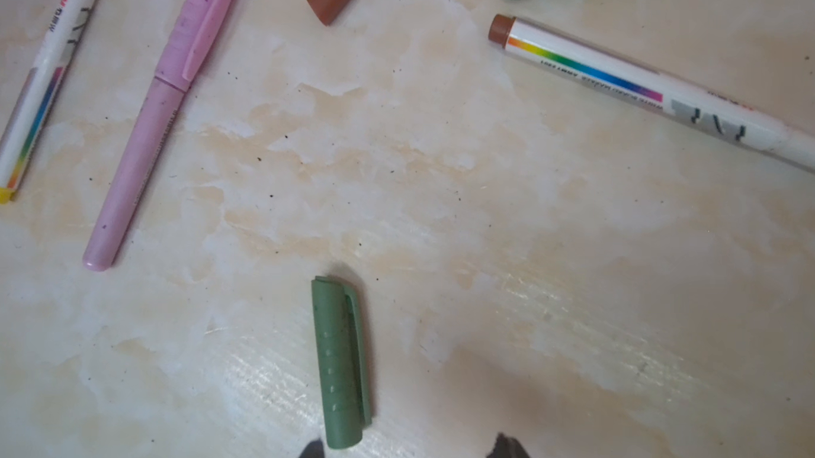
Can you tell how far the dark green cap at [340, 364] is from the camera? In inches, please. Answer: 5.7 inches.
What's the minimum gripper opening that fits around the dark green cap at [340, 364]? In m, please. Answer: 0.017 meters.
